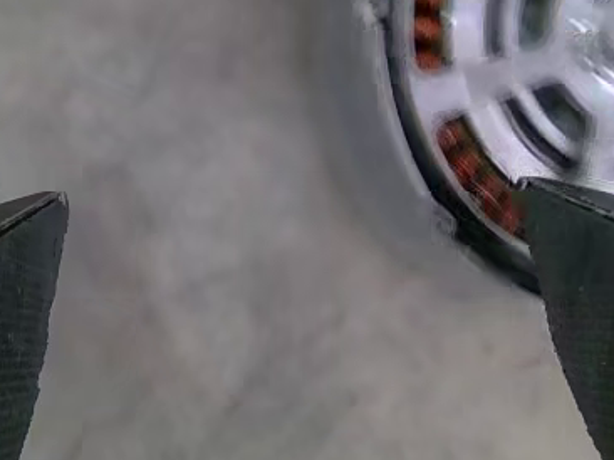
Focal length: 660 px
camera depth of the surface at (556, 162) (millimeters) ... 122
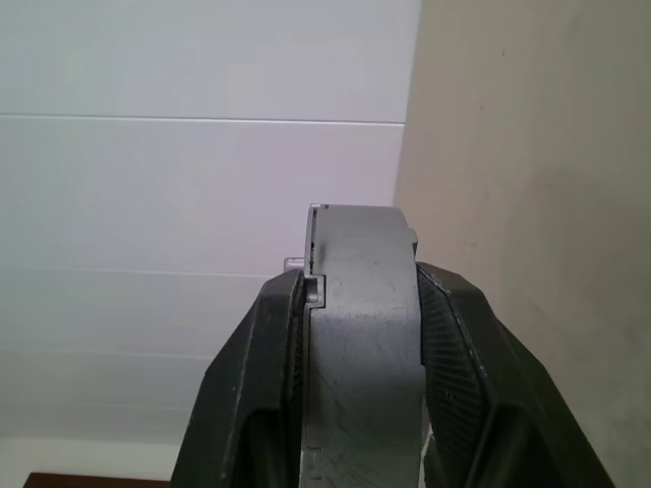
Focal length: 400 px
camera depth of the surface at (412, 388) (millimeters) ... 81
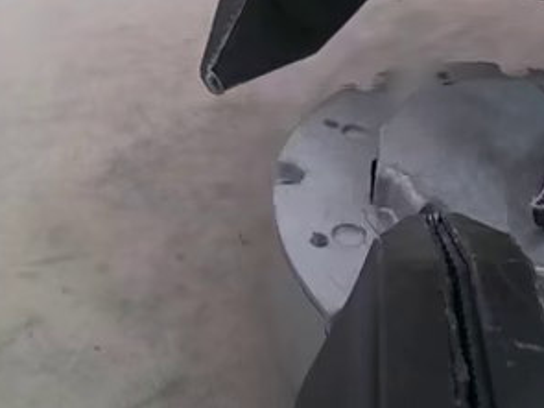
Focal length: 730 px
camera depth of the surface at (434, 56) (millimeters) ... 213
